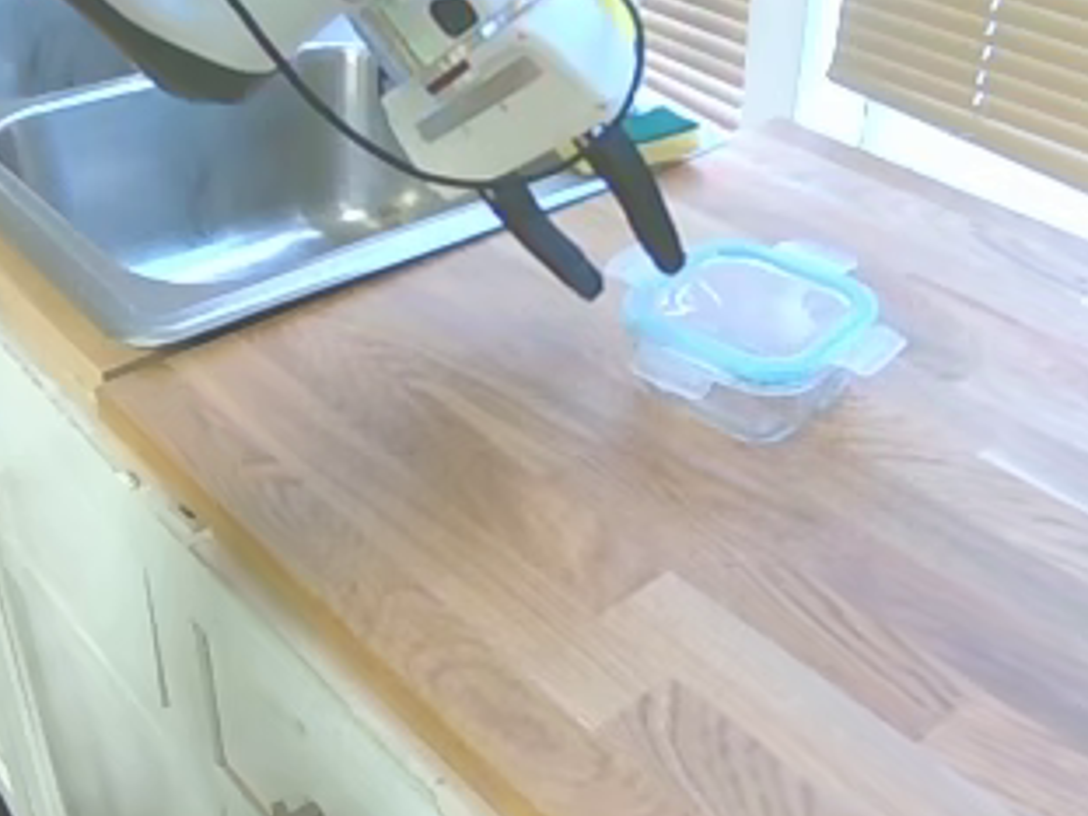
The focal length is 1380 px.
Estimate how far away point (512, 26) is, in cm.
72.4
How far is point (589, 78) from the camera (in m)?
0.721
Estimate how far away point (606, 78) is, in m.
0.726
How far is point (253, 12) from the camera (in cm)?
67.8
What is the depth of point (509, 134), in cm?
79.8
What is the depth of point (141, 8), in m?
0.654
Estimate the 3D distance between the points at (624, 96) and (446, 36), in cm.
10.3
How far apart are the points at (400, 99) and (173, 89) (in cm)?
18.4
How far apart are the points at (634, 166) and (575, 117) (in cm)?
5.2
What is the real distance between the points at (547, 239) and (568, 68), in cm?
16.0
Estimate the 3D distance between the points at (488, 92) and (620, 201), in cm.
9.8
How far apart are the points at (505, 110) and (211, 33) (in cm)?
18.0
